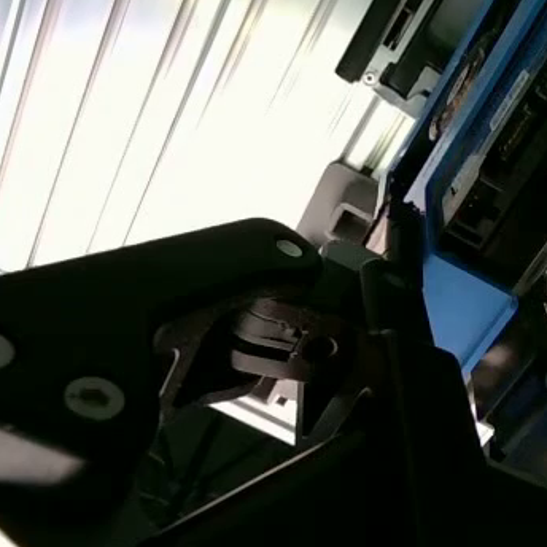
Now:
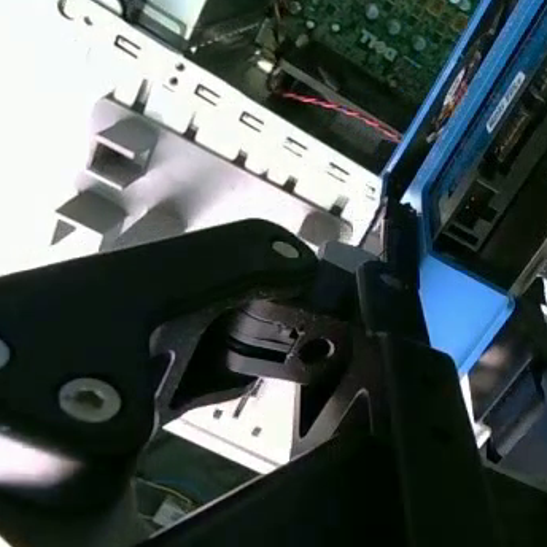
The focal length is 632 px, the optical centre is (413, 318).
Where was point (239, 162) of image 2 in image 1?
hidden
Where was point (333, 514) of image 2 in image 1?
on the gripper
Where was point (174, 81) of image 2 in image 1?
hidden
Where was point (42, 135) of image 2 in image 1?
[267, 196]
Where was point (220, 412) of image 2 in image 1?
hidden
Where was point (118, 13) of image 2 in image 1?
hidden
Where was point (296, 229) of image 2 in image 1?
hidden
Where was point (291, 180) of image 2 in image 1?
hidden
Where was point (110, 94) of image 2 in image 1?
[341, 159]
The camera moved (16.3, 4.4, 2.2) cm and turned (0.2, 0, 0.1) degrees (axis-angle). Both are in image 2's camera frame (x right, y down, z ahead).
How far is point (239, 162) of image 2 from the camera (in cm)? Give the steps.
In image 1: hidden, so can't triangulate
Depth by eye ≈ 46.7 cm
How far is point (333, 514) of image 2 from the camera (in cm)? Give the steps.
In image 1: it moves with the camera, so can't triangulate
Depth by eye ≈ 7.2 cm
